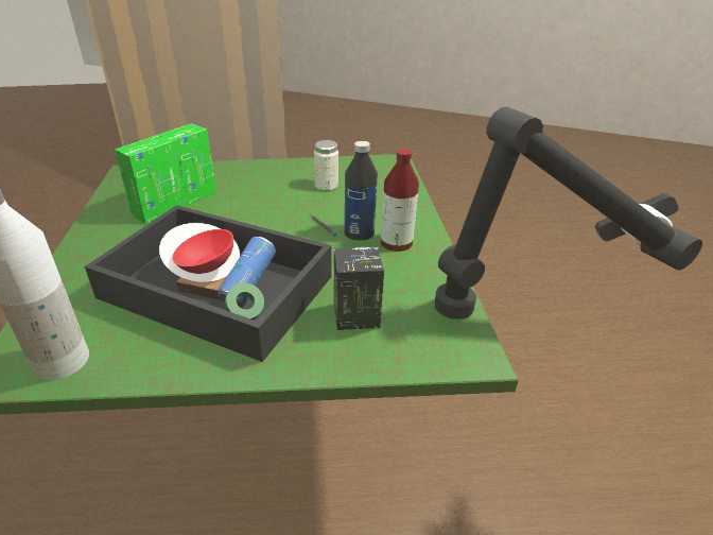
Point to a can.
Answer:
(248, 268)

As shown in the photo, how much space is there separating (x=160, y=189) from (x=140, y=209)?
0.218 ft

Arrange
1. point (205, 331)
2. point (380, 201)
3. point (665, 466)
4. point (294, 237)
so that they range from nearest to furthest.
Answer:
1. point (205, 331)
2. point (294, 237)
3. point (380, 201)
4. point (665, 466)

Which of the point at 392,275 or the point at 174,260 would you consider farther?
the point at 392,275

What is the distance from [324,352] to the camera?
2.767 feet

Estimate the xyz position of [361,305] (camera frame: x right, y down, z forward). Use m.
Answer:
(0.007, 0.064, 0.862)

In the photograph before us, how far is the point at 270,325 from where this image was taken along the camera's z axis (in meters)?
0.811

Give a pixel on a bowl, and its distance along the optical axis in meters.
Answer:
(204,252), 0.983 meters

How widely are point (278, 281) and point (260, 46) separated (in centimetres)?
179.2

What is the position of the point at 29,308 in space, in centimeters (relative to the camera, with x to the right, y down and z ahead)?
(-46.8, 5.9, 68.7)

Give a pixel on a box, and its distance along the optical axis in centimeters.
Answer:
(167, 171), 115.7 centimeters

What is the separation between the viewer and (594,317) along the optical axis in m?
2.171

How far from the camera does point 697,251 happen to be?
821 millimetres

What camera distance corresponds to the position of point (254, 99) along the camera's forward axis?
2528mm

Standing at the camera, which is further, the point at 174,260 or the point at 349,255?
the point at 174,260

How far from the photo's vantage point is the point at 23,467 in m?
1.492

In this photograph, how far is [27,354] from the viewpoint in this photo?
74.0 cm

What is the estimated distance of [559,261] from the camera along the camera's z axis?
249.7cm

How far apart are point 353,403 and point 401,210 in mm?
929

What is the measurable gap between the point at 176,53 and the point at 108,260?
1.790 m
